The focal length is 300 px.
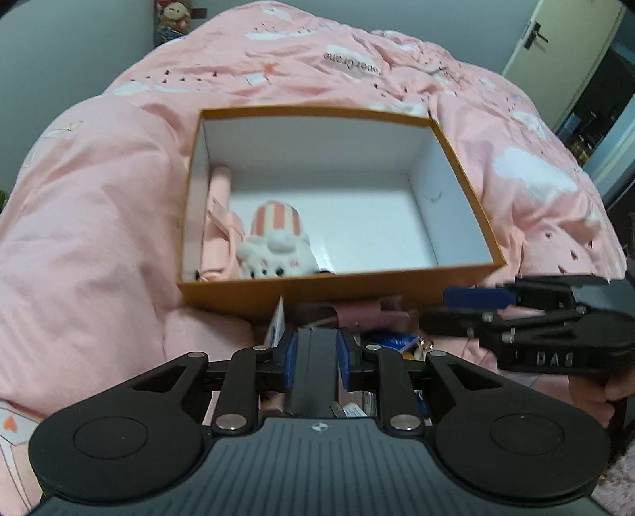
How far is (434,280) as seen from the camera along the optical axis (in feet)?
0.843

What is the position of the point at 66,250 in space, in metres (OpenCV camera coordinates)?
(-0.190, -0.012, 0.162)

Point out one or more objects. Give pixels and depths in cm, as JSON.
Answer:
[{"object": "orange box", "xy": [337, 284], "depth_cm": 23.0}, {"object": "pink duvet", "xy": [91, 222], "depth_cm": 18.4}]

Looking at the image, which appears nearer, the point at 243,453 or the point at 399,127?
the point at 243,453

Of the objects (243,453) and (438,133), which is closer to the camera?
(243,453)

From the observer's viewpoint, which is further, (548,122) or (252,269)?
(548,122)

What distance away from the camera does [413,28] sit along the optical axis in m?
1.494

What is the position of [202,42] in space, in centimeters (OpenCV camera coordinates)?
(-33.1, -63.5, 61.4)

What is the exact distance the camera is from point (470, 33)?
1415 millimetres

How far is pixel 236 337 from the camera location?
0.848 ft

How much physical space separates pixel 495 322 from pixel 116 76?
84.79 inches

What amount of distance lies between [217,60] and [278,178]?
44.6 cm

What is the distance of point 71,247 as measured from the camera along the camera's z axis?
6.50 inches

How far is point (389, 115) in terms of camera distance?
33.3 cm

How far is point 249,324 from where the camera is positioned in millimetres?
281

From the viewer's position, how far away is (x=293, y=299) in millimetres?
243

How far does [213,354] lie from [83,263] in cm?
12.7

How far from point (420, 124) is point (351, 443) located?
393 mm
